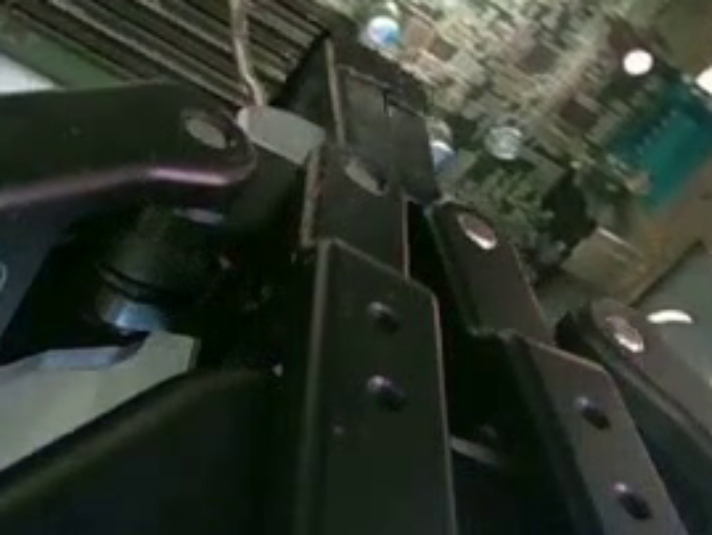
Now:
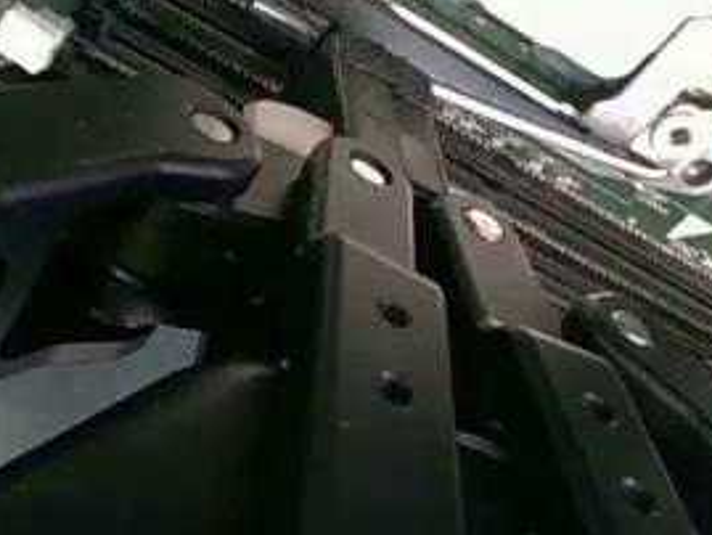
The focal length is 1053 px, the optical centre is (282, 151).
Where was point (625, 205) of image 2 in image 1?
out of view
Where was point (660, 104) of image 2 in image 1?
out of view
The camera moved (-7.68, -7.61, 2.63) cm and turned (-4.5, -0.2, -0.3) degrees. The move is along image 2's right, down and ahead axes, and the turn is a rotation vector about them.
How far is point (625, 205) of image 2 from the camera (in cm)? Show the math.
Same point in image 1: out of view, so can't triangulate
Estimated depth ≈ 18.3 cm
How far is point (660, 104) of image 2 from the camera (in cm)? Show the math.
Same point in image 1: out of view, so can't triangulate
Estimated depth ≈ 16.4 cm
